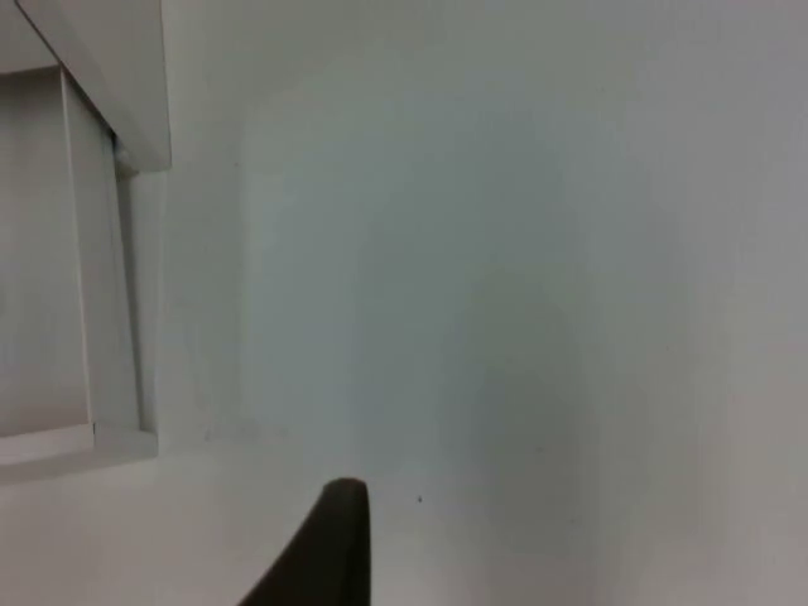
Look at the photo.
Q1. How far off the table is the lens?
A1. about 37.8 centimeters

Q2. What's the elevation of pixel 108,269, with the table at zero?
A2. about 3.4 centimeters

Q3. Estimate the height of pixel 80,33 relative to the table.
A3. about 11.4 centimeters

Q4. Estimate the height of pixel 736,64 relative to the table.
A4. about 0.0 centimeters

